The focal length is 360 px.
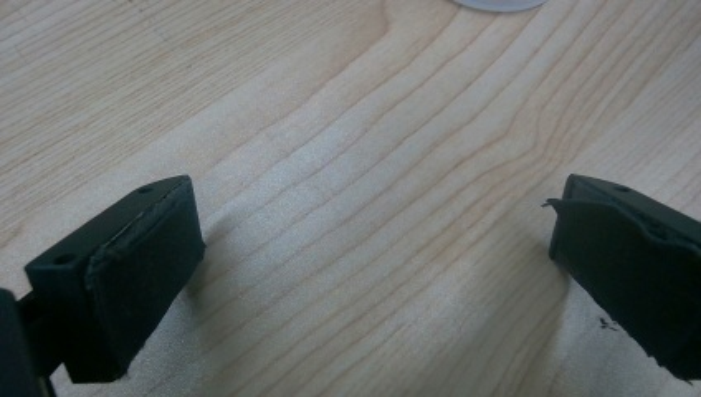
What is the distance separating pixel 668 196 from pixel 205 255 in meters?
0.131

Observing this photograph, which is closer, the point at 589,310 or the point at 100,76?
the point at 589,310

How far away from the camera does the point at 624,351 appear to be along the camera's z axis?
0.286 ft

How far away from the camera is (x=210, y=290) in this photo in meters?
0.092

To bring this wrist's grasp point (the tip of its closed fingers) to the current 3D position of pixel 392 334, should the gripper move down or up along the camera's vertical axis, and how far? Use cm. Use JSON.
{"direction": "down", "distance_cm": 3.2}

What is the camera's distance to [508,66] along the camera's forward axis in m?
0.119

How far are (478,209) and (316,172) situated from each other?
0.155ft

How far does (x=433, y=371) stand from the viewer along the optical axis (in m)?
0.085

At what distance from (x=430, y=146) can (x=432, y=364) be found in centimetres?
6.0

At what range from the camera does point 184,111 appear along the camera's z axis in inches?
4.42

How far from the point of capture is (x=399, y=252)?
3.78 inches

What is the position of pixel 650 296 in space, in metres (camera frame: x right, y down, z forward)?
(0.052, 0.017, 0.062)

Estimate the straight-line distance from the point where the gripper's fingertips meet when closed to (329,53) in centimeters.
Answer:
5.4

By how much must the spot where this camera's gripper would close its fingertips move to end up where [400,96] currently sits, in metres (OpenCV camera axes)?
(0.006, -0.035, 0.003)

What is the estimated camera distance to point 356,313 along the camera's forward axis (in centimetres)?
9.0

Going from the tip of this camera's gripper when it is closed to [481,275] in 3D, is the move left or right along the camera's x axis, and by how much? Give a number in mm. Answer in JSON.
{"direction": "right", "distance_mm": 24}

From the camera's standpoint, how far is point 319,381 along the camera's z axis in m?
0.084

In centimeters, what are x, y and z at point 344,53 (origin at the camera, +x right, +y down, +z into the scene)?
(-0.2, -4.9, 12.1)

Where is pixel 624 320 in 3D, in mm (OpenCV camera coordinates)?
(52, 23, 68)

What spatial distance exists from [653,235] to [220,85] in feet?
0.385

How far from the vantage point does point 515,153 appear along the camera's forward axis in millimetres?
107

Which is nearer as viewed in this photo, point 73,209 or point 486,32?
point 73,209

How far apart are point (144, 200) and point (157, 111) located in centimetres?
5.2

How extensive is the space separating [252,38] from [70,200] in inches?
2.97
